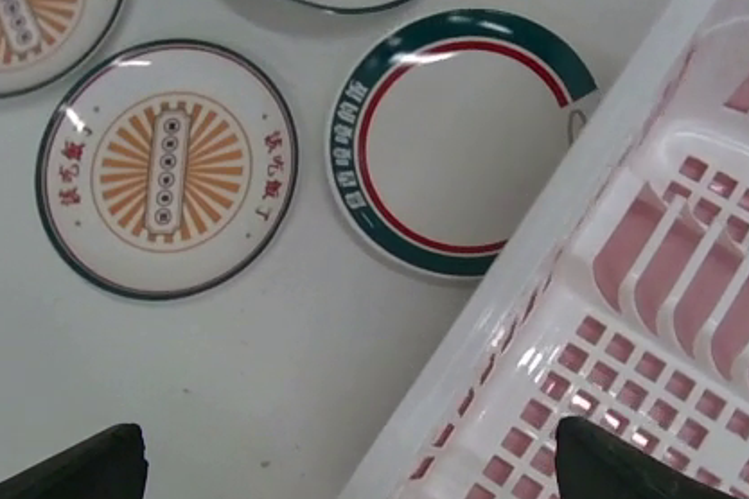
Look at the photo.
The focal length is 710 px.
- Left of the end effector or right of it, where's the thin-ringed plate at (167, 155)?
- left
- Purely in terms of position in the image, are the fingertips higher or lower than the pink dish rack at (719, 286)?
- lower
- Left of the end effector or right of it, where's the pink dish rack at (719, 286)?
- right
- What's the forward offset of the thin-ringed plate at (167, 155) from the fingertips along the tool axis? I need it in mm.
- 321 mm
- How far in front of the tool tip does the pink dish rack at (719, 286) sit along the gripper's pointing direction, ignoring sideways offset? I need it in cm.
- 18 cm
